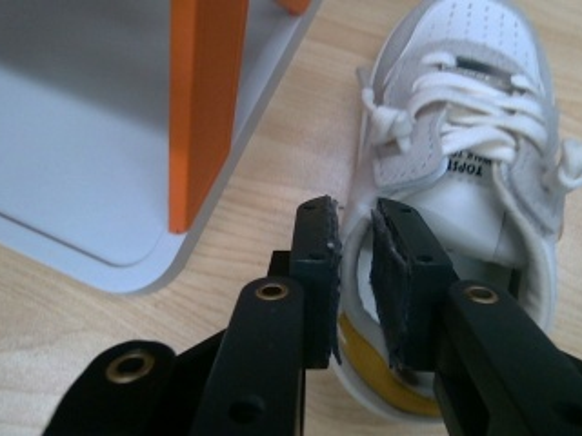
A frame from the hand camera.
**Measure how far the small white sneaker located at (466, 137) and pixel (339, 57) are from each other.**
About 10.3cm

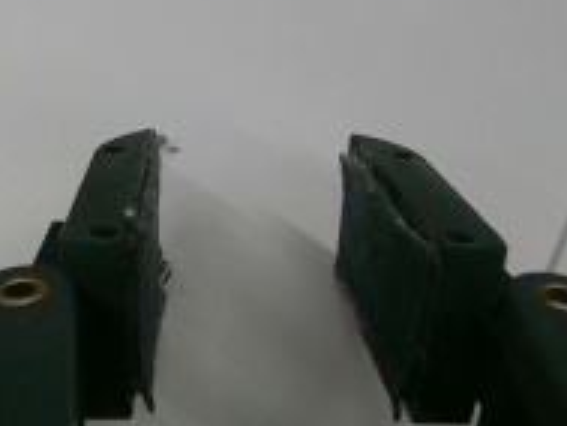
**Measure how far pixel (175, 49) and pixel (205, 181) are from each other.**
About 4.5cm

